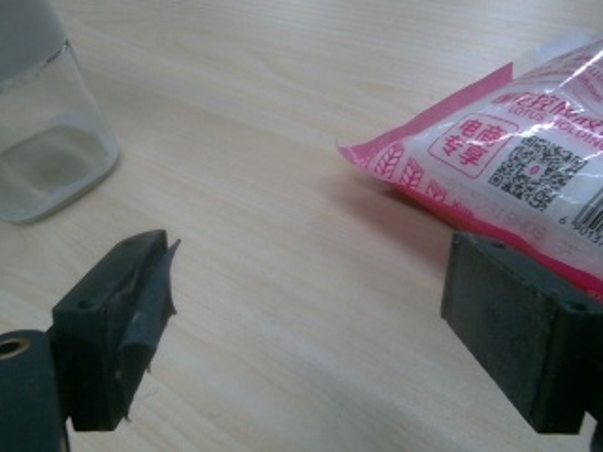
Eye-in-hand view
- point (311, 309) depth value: 16.1 cm
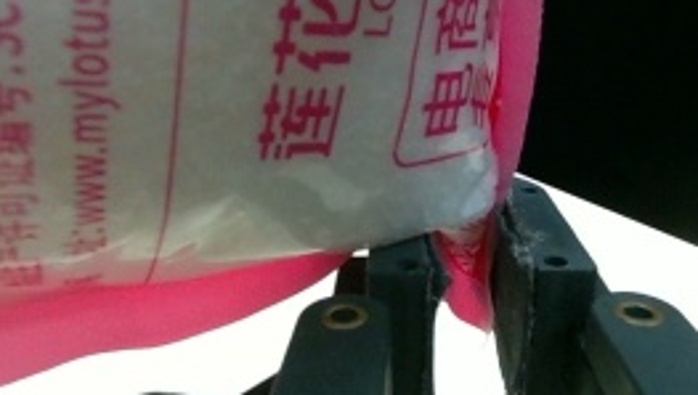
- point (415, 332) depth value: 7.7 cm
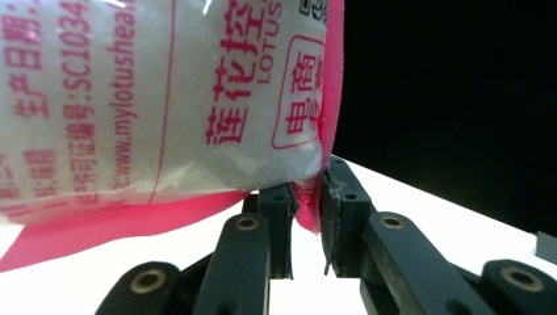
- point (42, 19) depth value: 4.9 cm
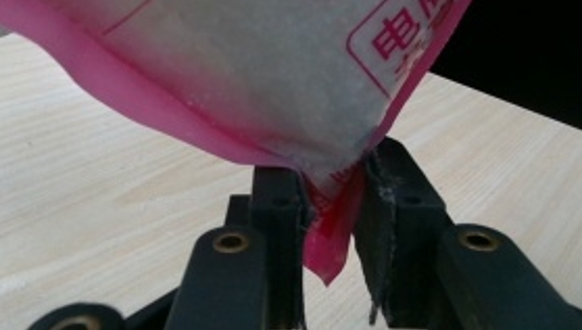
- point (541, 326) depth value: 5.4 cm
